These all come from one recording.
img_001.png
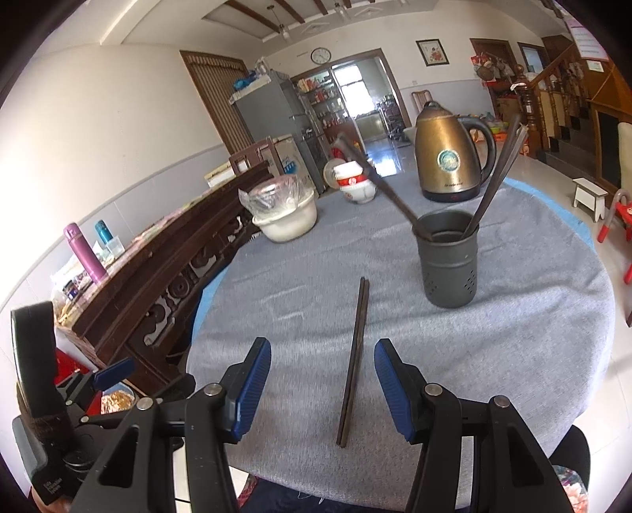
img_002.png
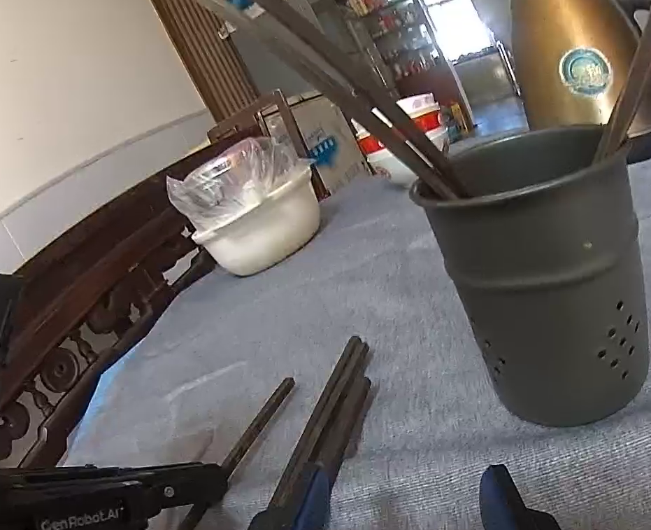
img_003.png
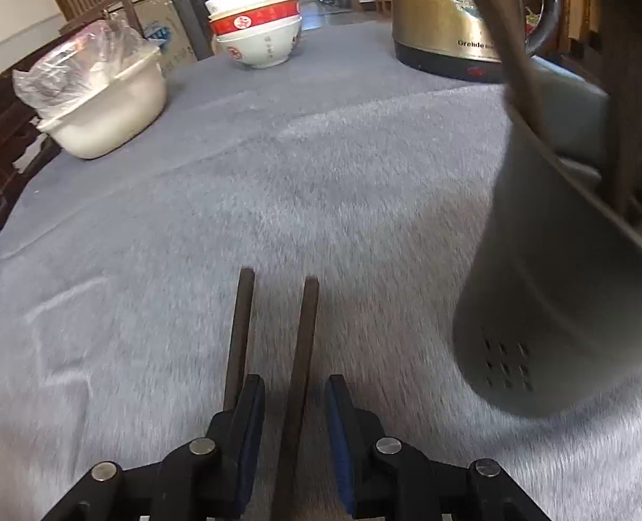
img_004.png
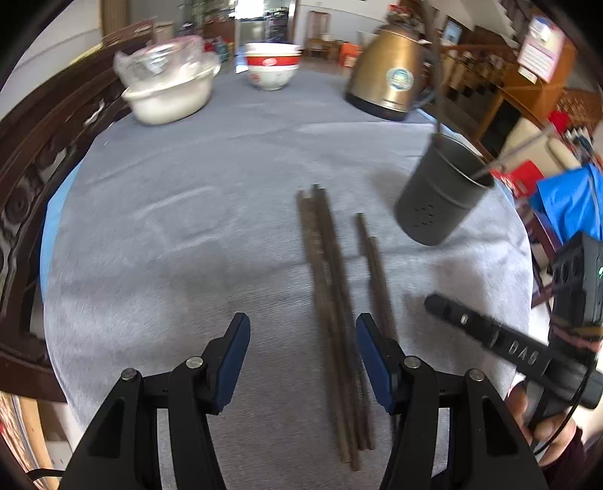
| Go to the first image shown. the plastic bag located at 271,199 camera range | 55.5 cm |
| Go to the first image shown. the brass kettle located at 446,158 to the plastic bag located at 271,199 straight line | 41.5 cm |
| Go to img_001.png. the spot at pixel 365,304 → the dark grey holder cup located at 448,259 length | 13.7 cm |
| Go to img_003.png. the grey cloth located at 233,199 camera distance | 20.8 cm |
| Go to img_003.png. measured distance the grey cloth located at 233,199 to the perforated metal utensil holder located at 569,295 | 19.4 cm |
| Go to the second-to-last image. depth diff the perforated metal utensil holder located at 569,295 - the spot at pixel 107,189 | -20.9 cm |
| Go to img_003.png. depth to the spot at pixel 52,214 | 26.6 cm |
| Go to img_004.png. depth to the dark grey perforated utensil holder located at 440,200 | 16.1 cm |
